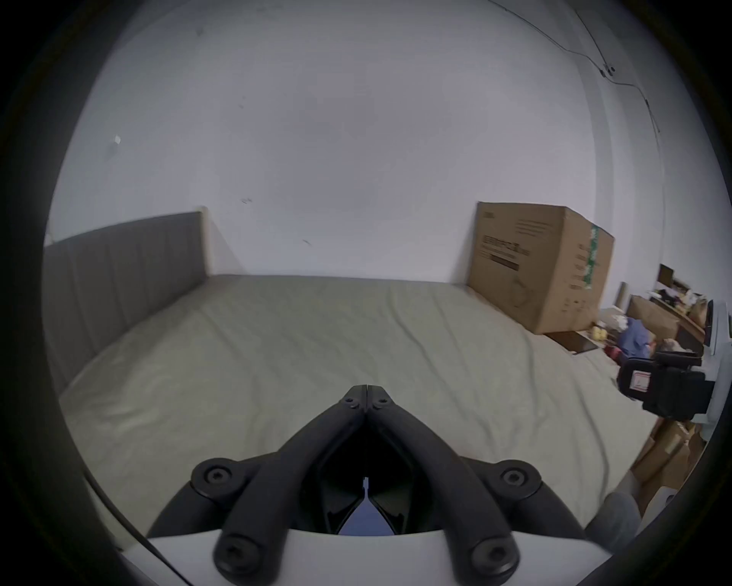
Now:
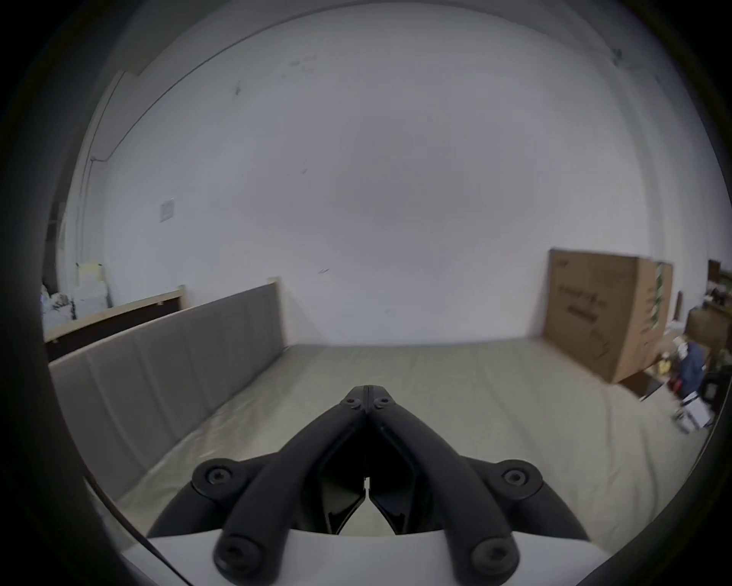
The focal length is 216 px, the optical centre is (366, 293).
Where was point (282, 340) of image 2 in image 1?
[204, 269]
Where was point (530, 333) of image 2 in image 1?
[452, 280]
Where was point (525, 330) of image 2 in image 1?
[448, 276]
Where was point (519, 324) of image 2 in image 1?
[442, 269]
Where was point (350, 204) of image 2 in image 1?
[281, 138]
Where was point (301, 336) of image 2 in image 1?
[223, 266]
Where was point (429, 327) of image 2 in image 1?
[347, 261]
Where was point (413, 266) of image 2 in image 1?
[334, 198]
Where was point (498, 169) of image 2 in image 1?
[435, 120]
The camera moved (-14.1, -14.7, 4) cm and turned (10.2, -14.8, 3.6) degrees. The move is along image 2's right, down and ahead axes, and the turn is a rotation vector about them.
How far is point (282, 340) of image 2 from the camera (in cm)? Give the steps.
Match in image 1: (204, 269)
Lens distortion: too large to triangulate
Depth ≈ 109.3 cm
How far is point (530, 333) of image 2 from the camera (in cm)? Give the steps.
Match in image 1: (452, 280)
Lens distortion: too large to triangulate
Depth ≈ 101.7 cm
